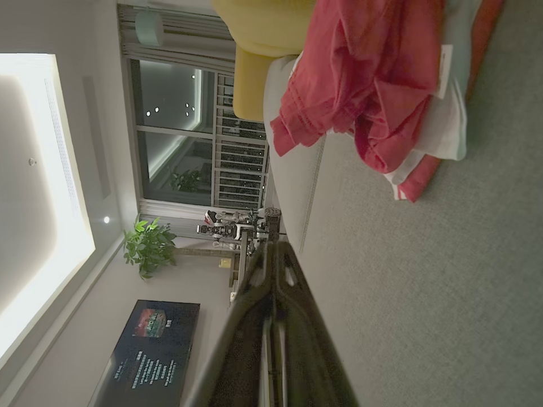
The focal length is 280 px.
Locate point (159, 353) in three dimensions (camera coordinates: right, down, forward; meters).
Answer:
(-1.116, 1.499, 2.647)

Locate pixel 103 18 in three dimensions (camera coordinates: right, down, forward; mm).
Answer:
(-1892, -2078, 3208)

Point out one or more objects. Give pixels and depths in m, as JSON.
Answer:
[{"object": "garment", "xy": [366, 84], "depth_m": 0.189}]

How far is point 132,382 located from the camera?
2363 mm

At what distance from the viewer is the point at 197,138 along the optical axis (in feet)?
14.067

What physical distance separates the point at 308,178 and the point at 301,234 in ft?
0.498

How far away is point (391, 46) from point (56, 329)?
12.243ft

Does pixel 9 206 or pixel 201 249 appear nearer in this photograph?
pixel 9 206

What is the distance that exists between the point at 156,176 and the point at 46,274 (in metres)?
2.151

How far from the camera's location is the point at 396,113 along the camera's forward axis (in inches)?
6.45

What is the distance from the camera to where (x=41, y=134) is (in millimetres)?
2582

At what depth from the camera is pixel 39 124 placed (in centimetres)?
255.1

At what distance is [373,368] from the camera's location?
225mm

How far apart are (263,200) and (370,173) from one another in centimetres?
449.9

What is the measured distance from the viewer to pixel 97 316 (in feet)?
9.808

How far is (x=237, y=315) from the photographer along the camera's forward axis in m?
0.069

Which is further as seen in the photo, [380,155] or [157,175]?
[157,175]
